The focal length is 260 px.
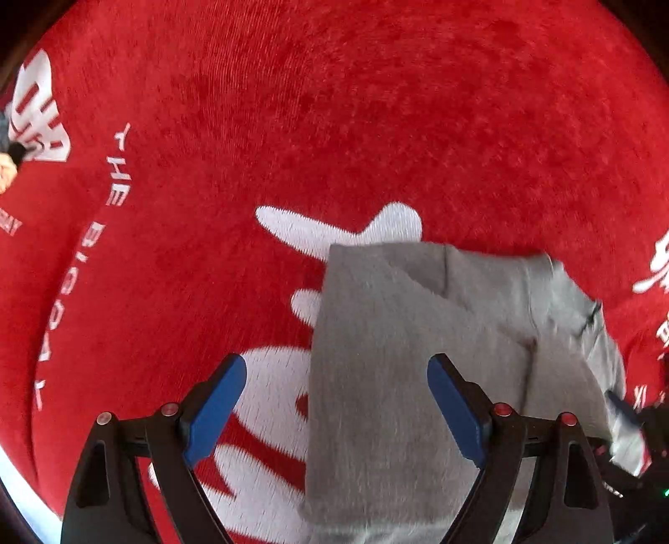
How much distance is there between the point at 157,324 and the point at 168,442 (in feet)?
0.382

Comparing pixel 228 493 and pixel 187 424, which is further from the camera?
pixel 228 493

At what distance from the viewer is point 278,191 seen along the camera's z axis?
17.9 centimetres

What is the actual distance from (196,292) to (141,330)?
5.1 centimetres

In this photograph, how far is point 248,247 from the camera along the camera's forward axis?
0.167 m

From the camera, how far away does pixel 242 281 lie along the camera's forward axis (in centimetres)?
15.9

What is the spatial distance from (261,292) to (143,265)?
0.096 meters

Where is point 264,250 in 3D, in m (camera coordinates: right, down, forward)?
(-0.048, -0.022, 0.169)

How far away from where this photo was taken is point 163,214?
0.164m

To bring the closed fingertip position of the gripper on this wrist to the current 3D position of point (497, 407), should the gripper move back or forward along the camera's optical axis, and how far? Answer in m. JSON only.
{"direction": "back", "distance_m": 0.063}

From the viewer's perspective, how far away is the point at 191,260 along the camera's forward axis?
158 mm

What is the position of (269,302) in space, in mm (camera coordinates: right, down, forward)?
(-42, 12, 160)

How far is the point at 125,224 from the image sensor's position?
159 millimetres

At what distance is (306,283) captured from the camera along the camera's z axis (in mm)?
168

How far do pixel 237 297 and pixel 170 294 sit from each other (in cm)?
5.0

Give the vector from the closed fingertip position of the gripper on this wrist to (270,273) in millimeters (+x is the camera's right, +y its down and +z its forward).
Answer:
(-42, -42, 34)

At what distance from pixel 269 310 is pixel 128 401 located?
0.126 metres

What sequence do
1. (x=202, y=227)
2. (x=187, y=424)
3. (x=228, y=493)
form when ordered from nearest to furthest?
(x=187, y=424) → (x=228, y=493) → (x=202, y=227)

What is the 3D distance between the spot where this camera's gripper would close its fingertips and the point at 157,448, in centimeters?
9.7

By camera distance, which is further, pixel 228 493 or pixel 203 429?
pixel 228 493

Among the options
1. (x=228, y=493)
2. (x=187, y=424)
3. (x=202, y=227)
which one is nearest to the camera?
(x=187, y=424)

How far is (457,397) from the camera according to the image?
0.079 m

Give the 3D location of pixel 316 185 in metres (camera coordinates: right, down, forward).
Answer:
(-0.014, -0.073, 0.182)

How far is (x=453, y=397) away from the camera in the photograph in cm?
8.3

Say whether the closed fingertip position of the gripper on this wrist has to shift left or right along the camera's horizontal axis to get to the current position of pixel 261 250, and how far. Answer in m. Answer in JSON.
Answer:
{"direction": "left", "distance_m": 0.049}

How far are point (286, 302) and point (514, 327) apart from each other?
0.185 meters
